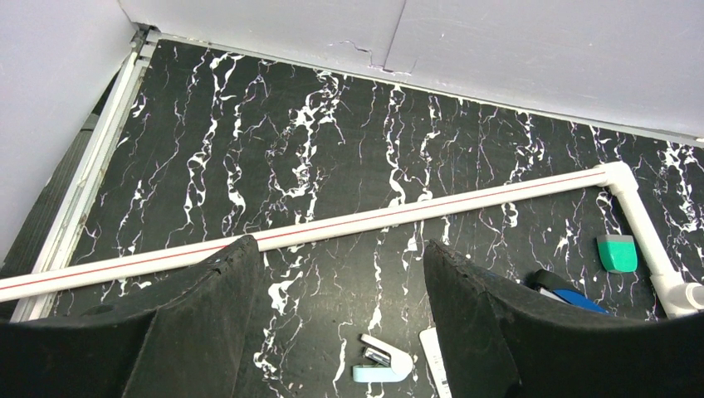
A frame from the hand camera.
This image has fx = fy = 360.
Operator: What's the range from the camera to pixel <173, 299>?
Robot: 3.2 inches
Operator: Let me check the distance from pixel <256, 65> to pixel <302, 187>.
Robot: 8.3 inches
Operator: Tell me the distance from the viewpoint to pixel <668, 75>.
Robot: 19.8 inches
Operator: I need to know: is pixel <256, 65> nearer the camera than pixel <506, 285> is? Return a boolean.
Robot: False
Operator: At what distance from the camera does pixel <209, 31> appear?
Robot: 21.3 inches
Operator: Please tell me the depth of pixel <305, 125> as seen from the camera.
Robot: 20.7 inches
Operator: I want to know how far pixel <506, 285> is from pixel <305, 125>.
Robot: 18.3 inches
